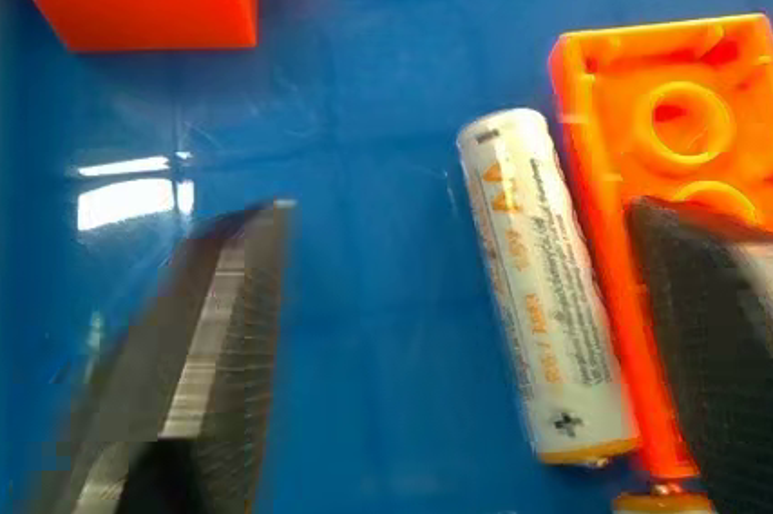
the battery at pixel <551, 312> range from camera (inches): 4.0
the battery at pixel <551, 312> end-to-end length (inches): 2.0
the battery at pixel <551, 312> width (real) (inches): 0.6
